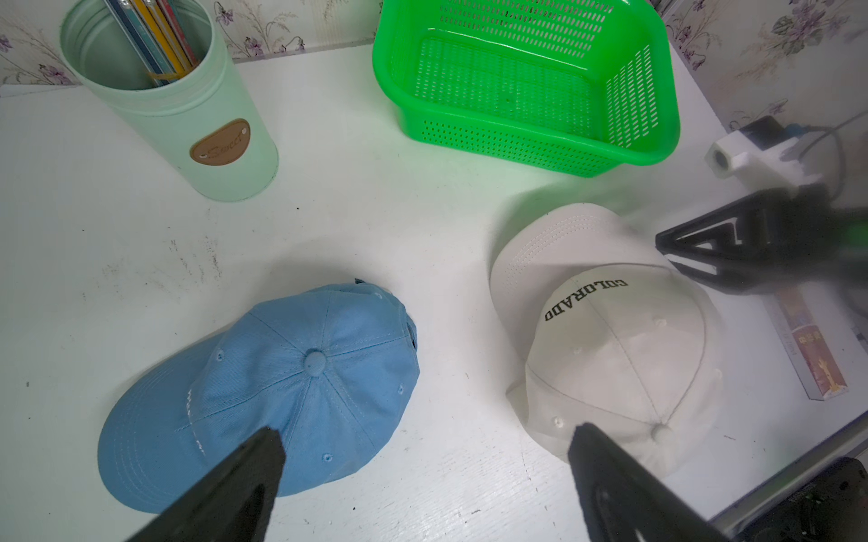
Find the gripper displacement, left-right and up-down in the camera view, that aligns it with the mint pencil cup located at (197, 119). [metres] Answer: Along its own axes, the gripper should go toward the mint pencil cup located at (197, 119) by 0.192m to the left and 0.077m up.
So is the blue cap located at (312, 369) left of the fingers, or right of them? Answer: To reach the blue cap located at (312, 369), the hand has to go left.
How far do I need to slide sideways to line up with the white cap located at (613, 326)? [metres] Answer: With respect to the gripper tips, the lateral displacement of the white cap located at (613, 326) is 0.147m to the right.
How far is the mint pencil cup located at (197, 119) beyond where the jaws currently end, along the gripper axis? [metres] Answer: The axial distance from the jaws to the mint pencil cup located at (197, 119) is 0.215m.
